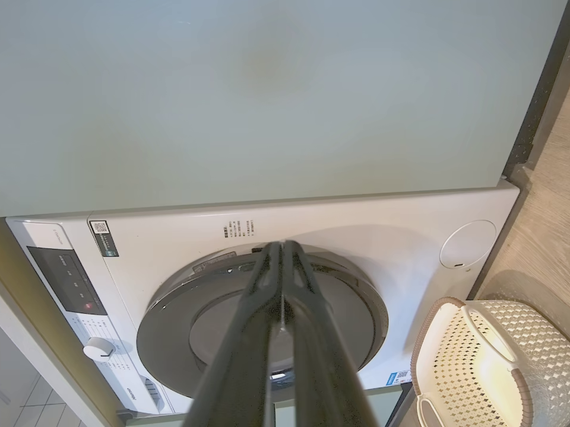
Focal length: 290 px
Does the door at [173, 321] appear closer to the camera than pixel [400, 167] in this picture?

no

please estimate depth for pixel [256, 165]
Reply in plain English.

Close to 37.7 centimetres.

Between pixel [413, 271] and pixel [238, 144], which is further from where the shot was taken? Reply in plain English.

Pixel [413, 271] is deeper.

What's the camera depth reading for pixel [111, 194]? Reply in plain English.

Approximately 36.7 centimetres.

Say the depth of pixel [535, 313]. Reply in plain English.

45.7 centimetres from the camera.

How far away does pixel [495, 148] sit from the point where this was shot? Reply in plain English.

Looks like 41.5 centimetres.

